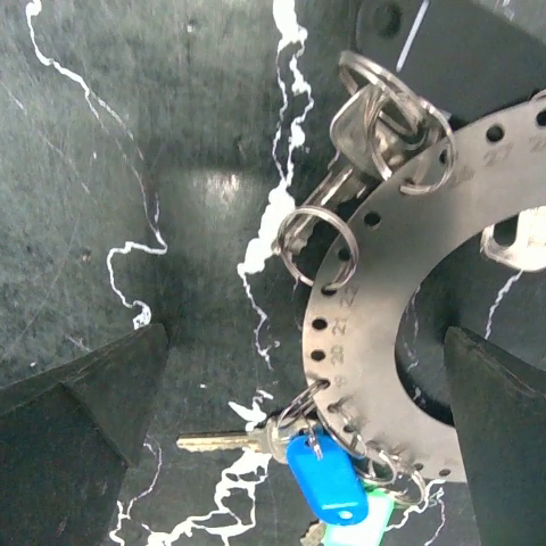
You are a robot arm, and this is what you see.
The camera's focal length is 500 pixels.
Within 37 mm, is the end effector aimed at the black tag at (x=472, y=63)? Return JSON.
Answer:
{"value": false}
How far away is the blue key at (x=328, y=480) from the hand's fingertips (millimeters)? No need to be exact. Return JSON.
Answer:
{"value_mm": 63}
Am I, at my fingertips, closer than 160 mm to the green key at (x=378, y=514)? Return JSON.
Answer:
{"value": true}
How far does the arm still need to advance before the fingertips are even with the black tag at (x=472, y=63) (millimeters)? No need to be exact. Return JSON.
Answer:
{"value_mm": 28}
